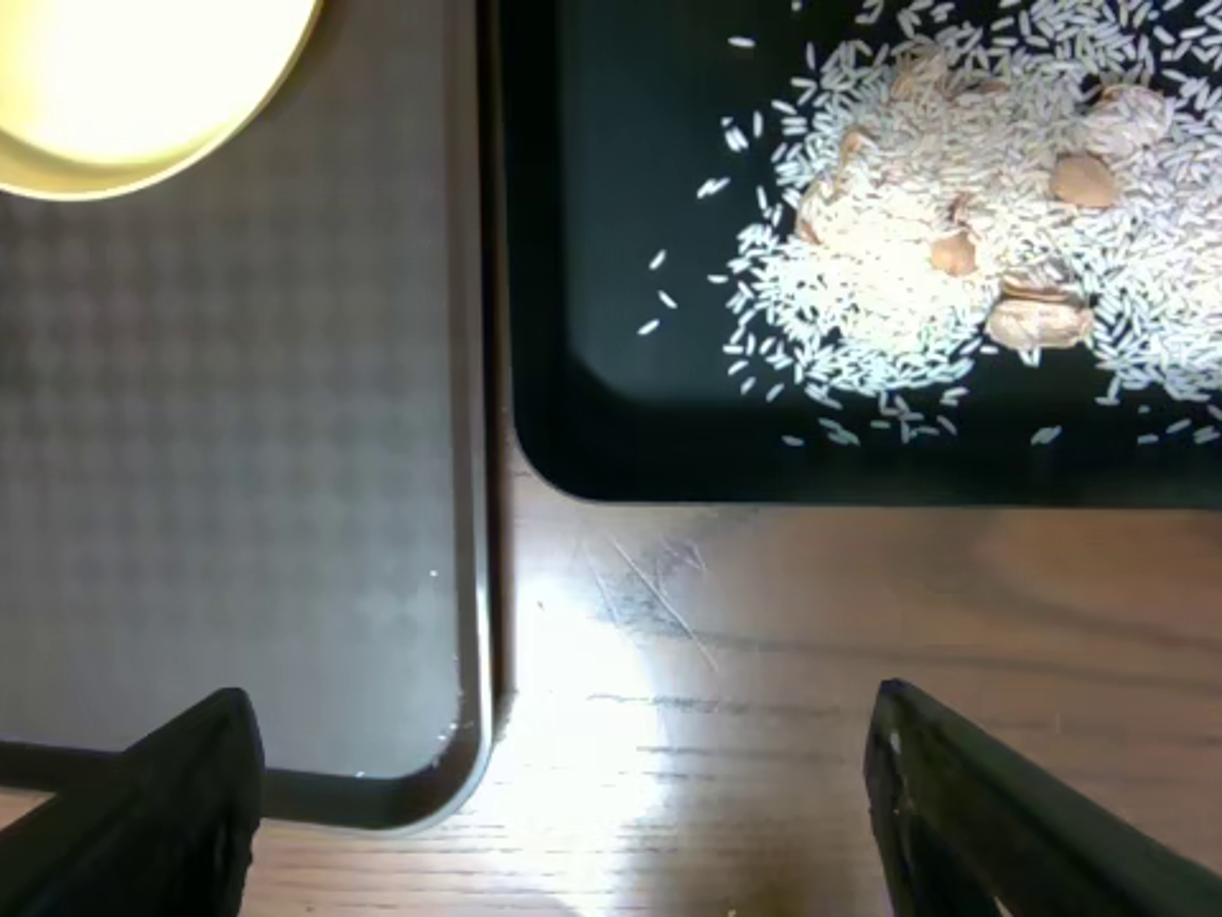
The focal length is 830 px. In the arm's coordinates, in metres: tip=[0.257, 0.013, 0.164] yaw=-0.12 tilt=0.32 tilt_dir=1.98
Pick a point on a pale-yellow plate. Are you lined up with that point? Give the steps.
Pale-yellow plate: at (72, 98)
Spot straight below the gripper: (635, 502)
Error right in the image ≈ -0.191 m
Error up in the image ≈ 0.125 m
Image right, in the arm's axes = (cos(yaw), sin(yaw)) = (cos(-0.12), sin(-0.12)) = (0.993, -0.120)
Image up, in the arm's axes = (-sin(yaw), cos(yaw)) = (0.120, 0.993)
Move = error right · image right + error up · image up = -0.191 · (0.993, -0.120) + 0.125 · (0.120, 0.993) = (-0.175, 0.147) m
New position = tip + move = (0.257, 0.013) + (-0.175, 0.147) = (0.082, 0.160) m
Distance to move = √((-0.175)² + 0.147²) = 0.229 m
Lined up (within 0.02 m)? 0.229 ≥ 0.02, so no
